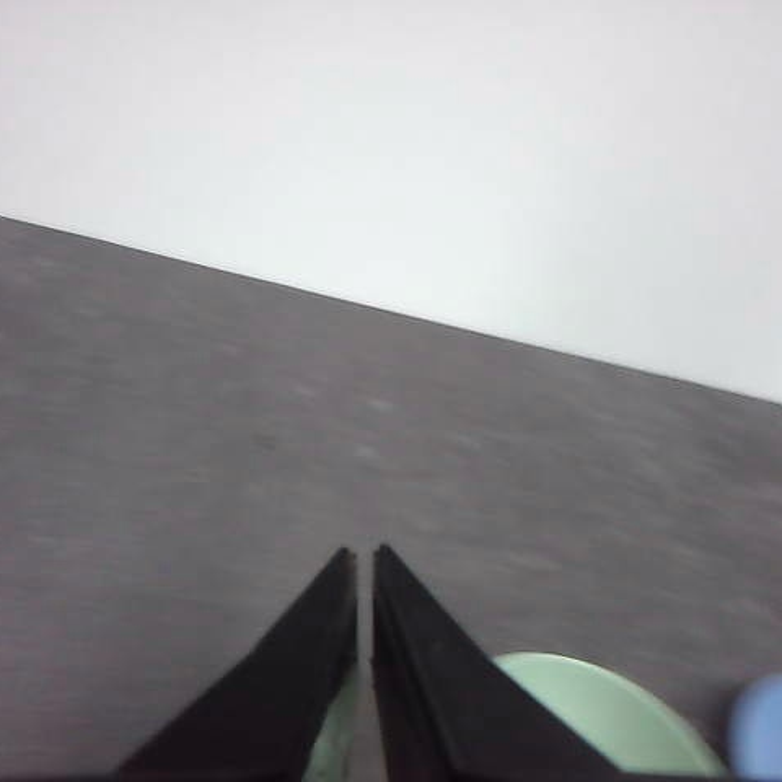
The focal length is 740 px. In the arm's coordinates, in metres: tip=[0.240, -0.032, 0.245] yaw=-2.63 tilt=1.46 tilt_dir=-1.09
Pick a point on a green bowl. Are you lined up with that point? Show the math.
Green bowl: at (608, 709)
Going straight down, the gripper lands: below the image
Error right in the image ≈ 0.172 m
Error up in the image ≈ 0.153 m
Image right, in the arm's axes = (cos(yaw), sin(yaw)) = (cos(-2.63), sin(-2.63)) = (-0.872, -0.490)
Image up, in the arm's axes = (-sin(yaw), cos(yaw)) = (0.490, -0.872)
Move = error right × image right + error up × image up = 0.172 × (-0.872, -0.490) + 0.153 × (0.490, -0.872) = (-0.075, -0.218) m
Target = tip + move = (0.240, -0.032) + (-0.075, -0.218) = (0.165, -0.250) m
Length of the move = √((-0.075)² + (-0.218)²) = 0.231 m
Lined up (within 0.02 m)? 0.231 ≥ 0.02, so no
